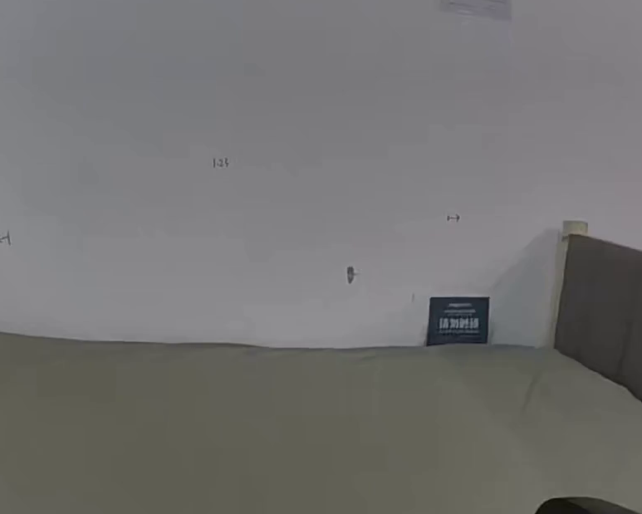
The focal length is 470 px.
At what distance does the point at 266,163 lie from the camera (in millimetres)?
1158

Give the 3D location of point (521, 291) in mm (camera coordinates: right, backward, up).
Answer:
(564, -1257, -94)

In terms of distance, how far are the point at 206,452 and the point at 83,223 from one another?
0.759 m

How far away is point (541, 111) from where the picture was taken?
3.874ft

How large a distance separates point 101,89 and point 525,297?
4.203 ft

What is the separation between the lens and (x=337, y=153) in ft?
3.828

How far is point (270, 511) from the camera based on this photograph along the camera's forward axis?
21.77 inches

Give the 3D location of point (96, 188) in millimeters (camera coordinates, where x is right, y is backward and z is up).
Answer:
(-583, -1132, 183)

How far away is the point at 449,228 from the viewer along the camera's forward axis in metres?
1.218

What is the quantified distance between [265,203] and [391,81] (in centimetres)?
44.9

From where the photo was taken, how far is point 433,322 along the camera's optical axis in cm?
125.4

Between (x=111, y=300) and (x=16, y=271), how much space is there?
30.9 centimetres

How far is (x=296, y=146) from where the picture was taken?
115.6 cm

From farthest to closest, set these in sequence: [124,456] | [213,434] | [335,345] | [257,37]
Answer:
[335,345] → [257,37] → [213,434] → [124,456]

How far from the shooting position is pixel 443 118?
1.170 metres

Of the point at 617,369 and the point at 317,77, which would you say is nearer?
the point at 617,369

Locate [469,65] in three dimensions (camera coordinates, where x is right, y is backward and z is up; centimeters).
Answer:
(39.9, -115.0, 50.3)

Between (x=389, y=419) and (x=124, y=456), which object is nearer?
(x=124, y=456)

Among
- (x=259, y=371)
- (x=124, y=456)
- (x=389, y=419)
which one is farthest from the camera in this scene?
(x=259, y=371)

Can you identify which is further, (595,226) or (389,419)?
(595,226)

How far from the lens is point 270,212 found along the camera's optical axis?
1.177 meters

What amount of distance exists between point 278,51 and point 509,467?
1.035 m

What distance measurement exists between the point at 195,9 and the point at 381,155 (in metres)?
0.611
